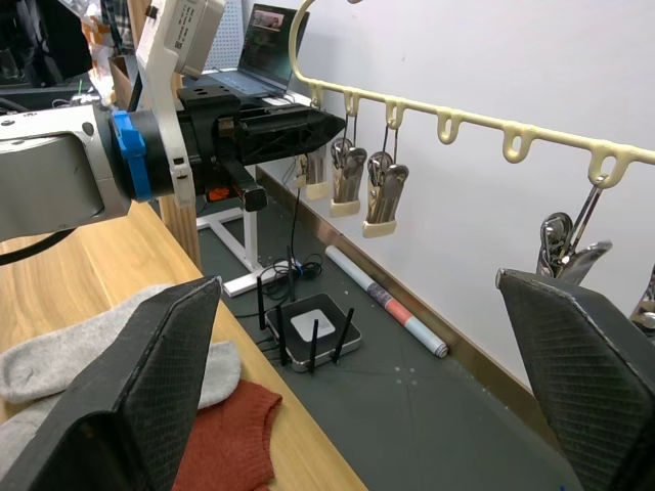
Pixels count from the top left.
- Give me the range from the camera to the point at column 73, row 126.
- About 20.5 cm
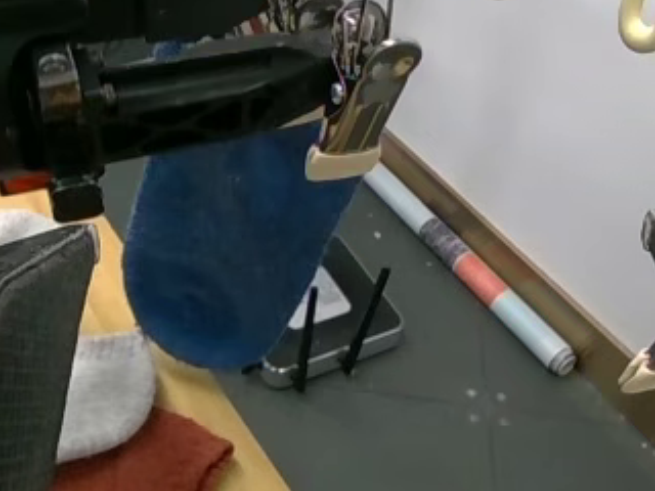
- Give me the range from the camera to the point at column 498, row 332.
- About 126.2 cm
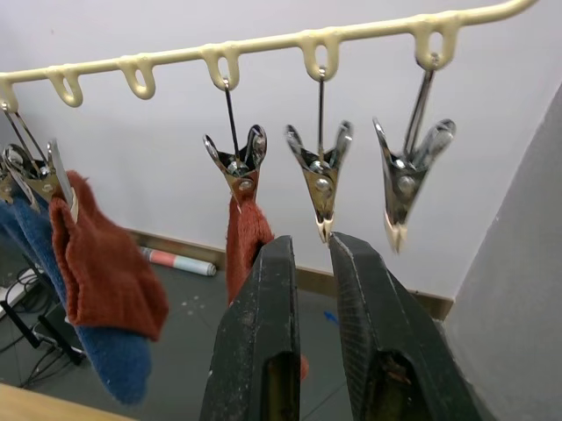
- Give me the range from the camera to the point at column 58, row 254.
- About 21.5 cm
